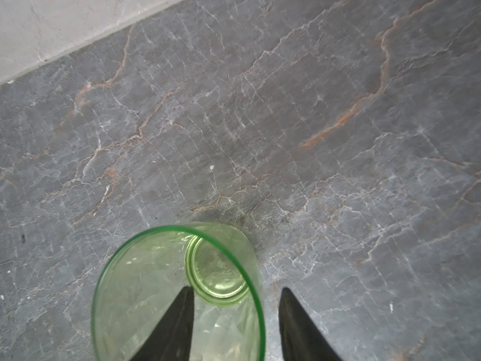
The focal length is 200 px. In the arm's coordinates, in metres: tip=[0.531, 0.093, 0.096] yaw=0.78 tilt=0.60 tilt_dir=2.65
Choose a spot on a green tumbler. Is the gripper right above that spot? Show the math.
Green tumbler: at (203, 256)
Spot straight below the gripper: (251, 254)
Gap right in the image ≈ -0.044 m
Gap up in the image ≈ -0.004 m
Image right, in the arm's axes = (cos(yaw), sin(yaw)) = (cos(0.78), sin(0.78)) = (0.711, 0.703)
Image up, in the arm's axes = (-sin(yaw), cos(yaw)) = (-0.703, 0.711)
Move = gap right × image right + gap up × image up = -0.044 × (0.711, 0.703) + (-0.004) × (-0.703, 0.711) = (-0.028, -0.034) m
Goal = tip + move = (0.531, 0.093) + (-0.028, -0.034) = (0.503, 0.059) m
Distance to move = √((-0.028)² + (-0.034)²) = 0.044 m
Lined up (within 0.02 m)? 0.044 ≥ 0.02, so no
